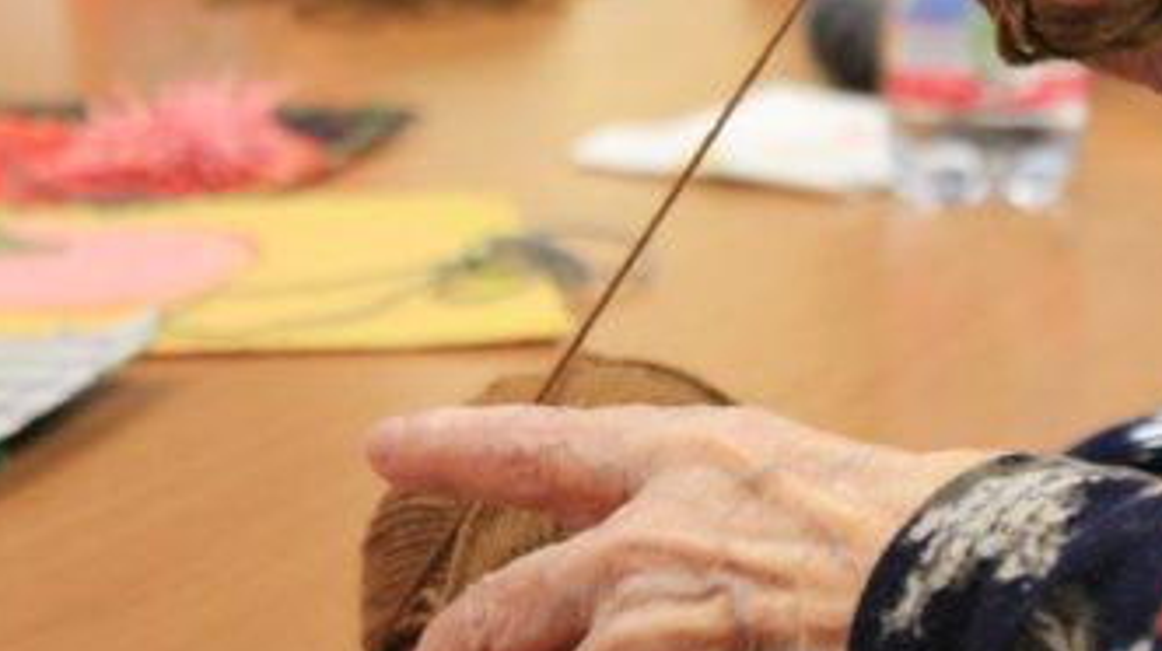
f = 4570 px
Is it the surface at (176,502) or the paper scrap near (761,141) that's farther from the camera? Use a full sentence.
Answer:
Of the two, the surface at (176,502) and the paper scrap near (761,141), the farther is the paper scrap near (761,141).
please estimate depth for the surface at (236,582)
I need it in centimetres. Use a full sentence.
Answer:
The distance between the lens and the surface at (236,582) is 111.6 cm.
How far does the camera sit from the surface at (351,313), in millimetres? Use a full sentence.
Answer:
The surface at (351,313) lies at roughly 1334 mm from the camera.
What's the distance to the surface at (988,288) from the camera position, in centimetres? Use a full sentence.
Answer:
The distance between the lens and the surface at (988,288) is 141.9 cm.
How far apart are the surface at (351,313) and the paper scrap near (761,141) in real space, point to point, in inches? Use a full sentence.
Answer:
A straight line from the surface at (351,313) to the paper scrap near (761,141) would be 11.3 in long.
